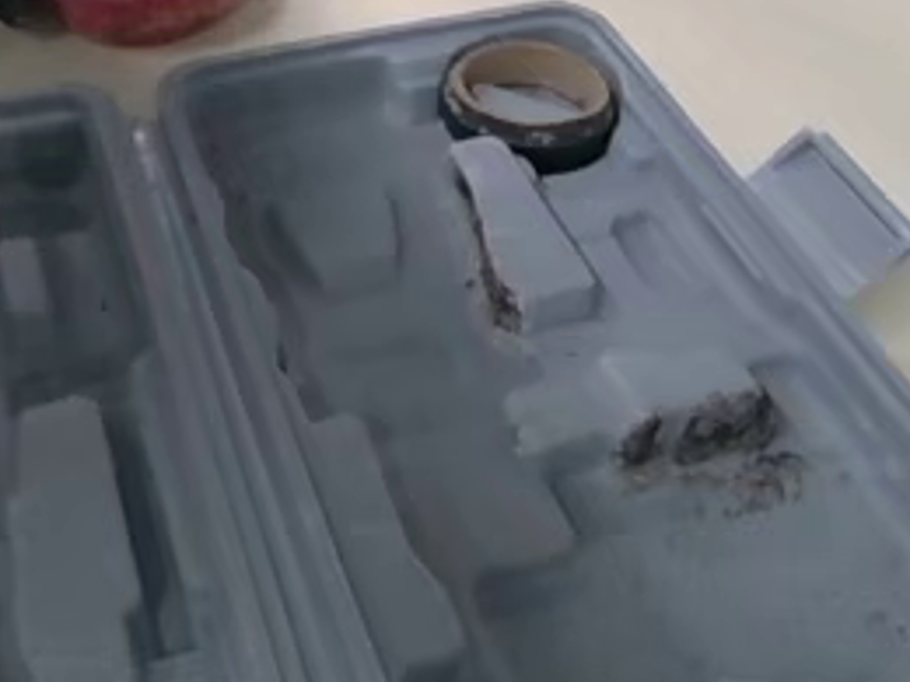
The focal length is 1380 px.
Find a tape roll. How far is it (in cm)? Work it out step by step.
Location: (530, 92)
Endpoints: (449, 63), (609, 134)
Apparent span = √((609 − 449)² + (134 − 63)²) = 175 px
Real span ≈ 4.3 cm
Distance = focal length × real span / apparent span = 1380 × 4.3 / 175 = 33.9 cm
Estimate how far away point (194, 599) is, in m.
0.236
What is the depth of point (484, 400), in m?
0.271
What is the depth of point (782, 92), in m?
0.352
